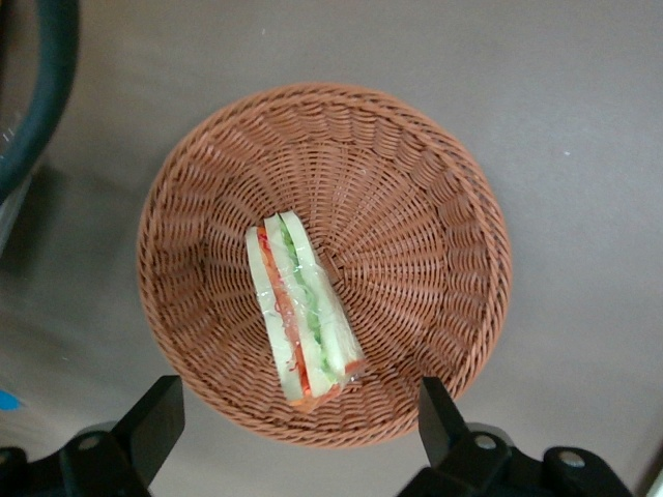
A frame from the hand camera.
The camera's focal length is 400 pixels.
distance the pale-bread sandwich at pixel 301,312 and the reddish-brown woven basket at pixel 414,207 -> 13.0 cm
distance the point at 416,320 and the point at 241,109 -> 22.2 cm
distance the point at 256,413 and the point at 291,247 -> 15.3 cm
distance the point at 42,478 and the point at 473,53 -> 35.4 cm
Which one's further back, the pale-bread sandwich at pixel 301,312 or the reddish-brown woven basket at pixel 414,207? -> the reddish-brown woven basket
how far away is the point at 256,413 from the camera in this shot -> 34.9 cm
